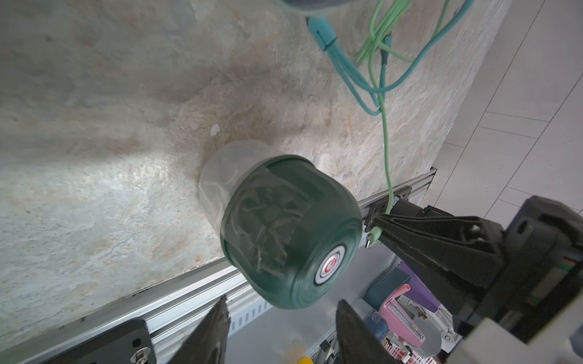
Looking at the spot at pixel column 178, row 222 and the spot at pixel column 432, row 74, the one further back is the spot at pixel column 432, row 74.
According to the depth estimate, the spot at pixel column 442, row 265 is 6 in from the camera.
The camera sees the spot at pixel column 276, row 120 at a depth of 7 in.
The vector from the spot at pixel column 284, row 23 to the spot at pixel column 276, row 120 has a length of 3 in.
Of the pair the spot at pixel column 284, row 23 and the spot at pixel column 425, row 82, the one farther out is the spot at pixel column 425, row 82.
